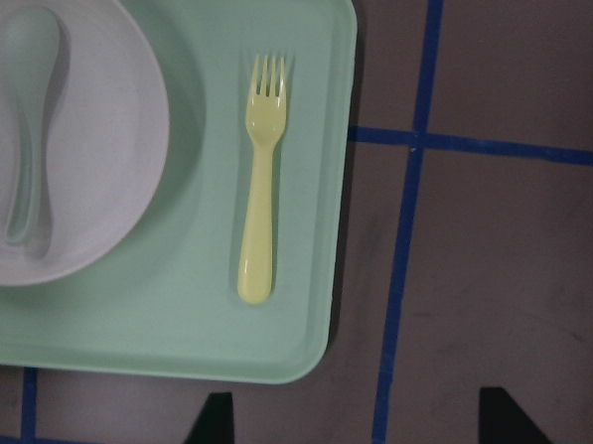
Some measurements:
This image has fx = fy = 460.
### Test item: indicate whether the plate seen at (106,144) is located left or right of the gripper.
left

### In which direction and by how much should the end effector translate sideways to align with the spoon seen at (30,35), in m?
left 0.190

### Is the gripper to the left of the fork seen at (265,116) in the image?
No.

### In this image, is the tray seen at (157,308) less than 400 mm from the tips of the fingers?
Yes.

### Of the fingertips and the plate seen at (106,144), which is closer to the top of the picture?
The plate seen at (106,144).

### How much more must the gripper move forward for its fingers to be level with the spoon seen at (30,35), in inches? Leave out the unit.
5.3

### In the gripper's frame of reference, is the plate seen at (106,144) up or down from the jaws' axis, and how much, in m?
up 0.105

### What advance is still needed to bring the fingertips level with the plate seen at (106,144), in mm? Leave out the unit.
148

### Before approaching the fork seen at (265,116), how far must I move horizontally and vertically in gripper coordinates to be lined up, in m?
left 0.048, up 0.122

